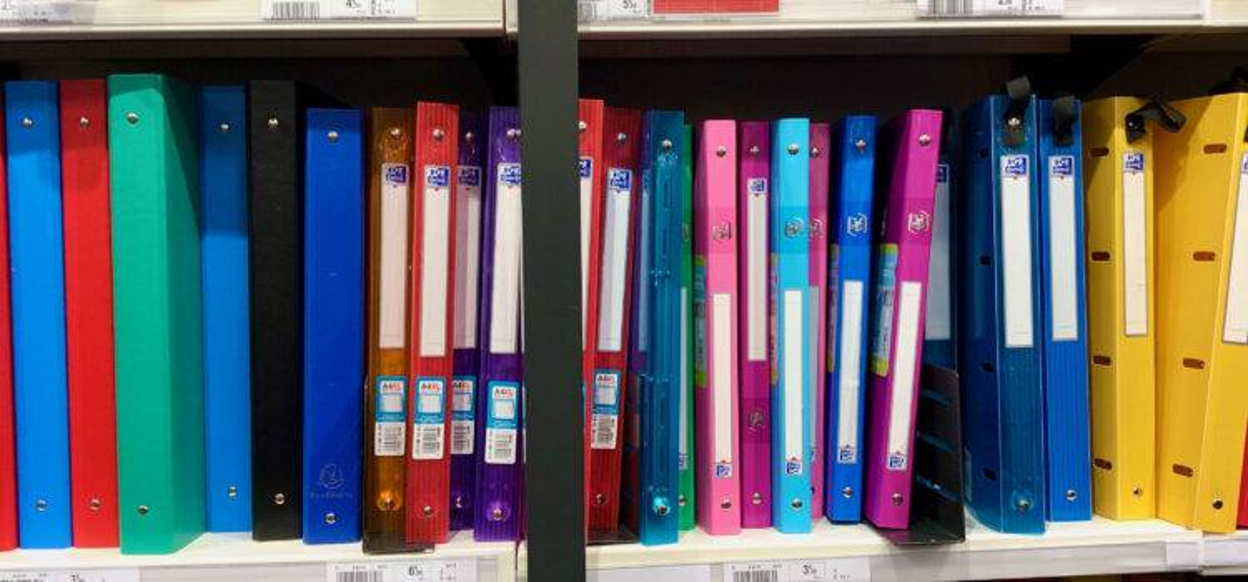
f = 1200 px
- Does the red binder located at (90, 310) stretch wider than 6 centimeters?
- No
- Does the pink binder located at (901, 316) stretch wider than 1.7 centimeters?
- Yes
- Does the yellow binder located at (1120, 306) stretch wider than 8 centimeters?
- No
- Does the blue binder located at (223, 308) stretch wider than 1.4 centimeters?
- Yes
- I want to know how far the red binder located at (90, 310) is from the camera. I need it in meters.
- Around 0.852 meters.
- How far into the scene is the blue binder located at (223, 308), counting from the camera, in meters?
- Maybe 0.875 meters.
